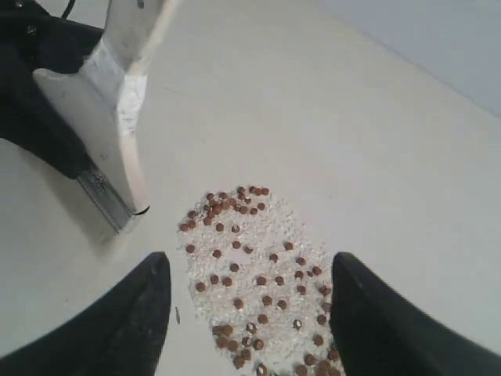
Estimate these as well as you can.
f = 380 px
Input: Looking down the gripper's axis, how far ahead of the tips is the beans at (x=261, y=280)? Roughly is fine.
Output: 18 cm.
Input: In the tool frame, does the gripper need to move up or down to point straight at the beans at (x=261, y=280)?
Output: Down.
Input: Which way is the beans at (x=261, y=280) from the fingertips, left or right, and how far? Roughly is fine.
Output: Right 1 cm.
